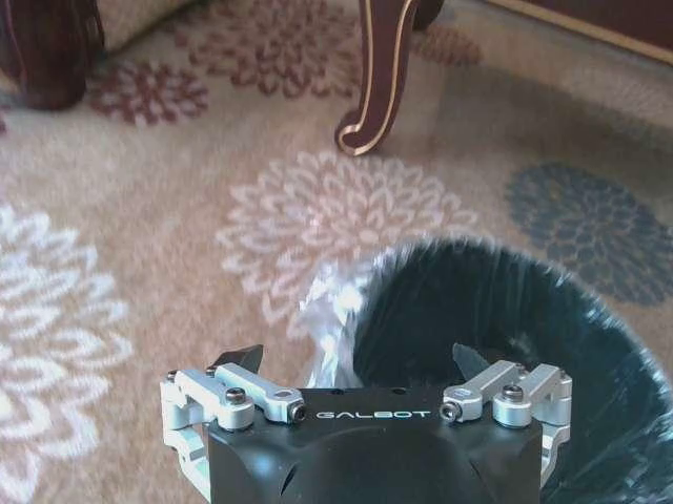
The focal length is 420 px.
Judging by eye, the curved table leg at (378, 72) is 675mm from the camera.
From where the picture was taken, the spot at (352, 79) is about 991mm away.
In this image, the depth of the spot at (125, 88) is roughly 783mm.
From the lens, the spot at (45, 379) is about 437mm away.
A string stretched from the spot at (505, 93) to the curved table leg at (378, 72) would measure 598mm.
